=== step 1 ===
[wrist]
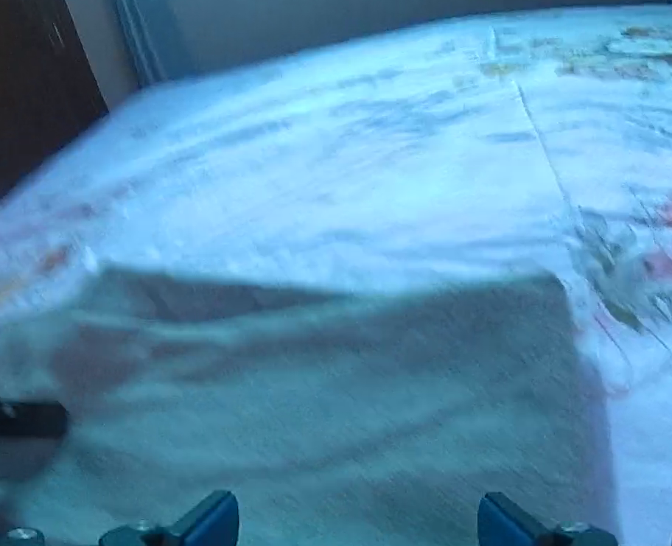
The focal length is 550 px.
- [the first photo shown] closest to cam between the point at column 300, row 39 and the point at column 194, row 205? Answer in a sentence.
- Looking at the point at column 300, row 39 and the point at column 194, row 205, the camera sits closer to the point at column 194, row 205.
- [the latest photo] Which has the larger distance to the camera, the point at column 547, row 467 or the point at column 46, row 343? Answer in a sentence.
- Ranking the point at column 547, row 467 and the point at column 46, row 343 by depth, the farther comes out as the point at column 46, row 343.
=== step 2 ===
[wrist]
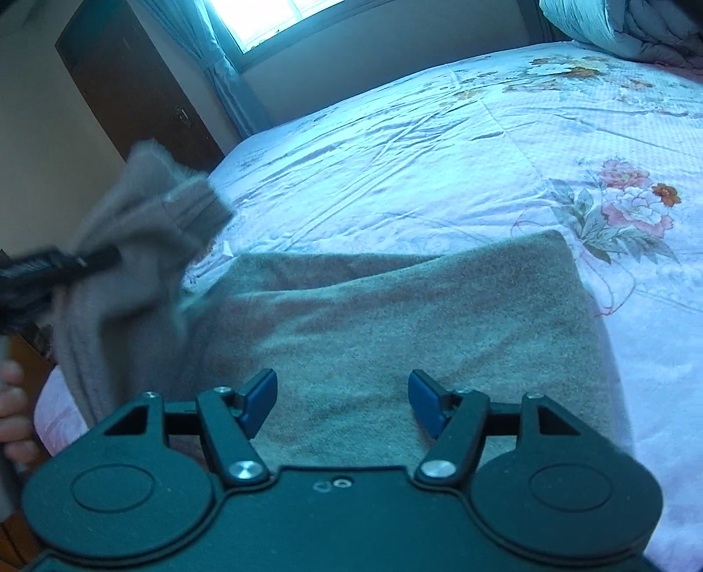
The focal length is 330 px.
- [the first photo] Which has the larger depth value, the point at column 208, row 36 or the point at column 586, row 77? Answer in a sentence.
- When the point at column 208, row 36 and the point at column 586, row 77 are compared by camera distance, the farther is the point at column 208, row 36.
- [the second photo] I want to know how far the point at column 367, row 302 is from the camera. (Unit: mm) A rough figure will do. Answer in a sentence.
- Along the camera's viewing axis, the point at column 367, row 302 is 219 millimetres out.
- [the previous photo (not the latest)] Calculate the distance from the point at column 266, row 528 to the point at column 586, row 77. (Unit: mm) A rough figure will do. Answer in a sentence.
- In the real scene, the point at column 266, row 528 and the point at column 586, row 77 are separated by 597 millimetres, point to point.
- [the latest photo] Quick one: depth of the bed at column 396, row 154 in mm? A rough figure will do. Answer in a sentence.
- The picture puts the bed at column 396, row 154 at a depth of 436 millimetres.
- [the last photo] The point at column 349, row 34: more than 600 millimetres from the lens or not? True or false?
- True
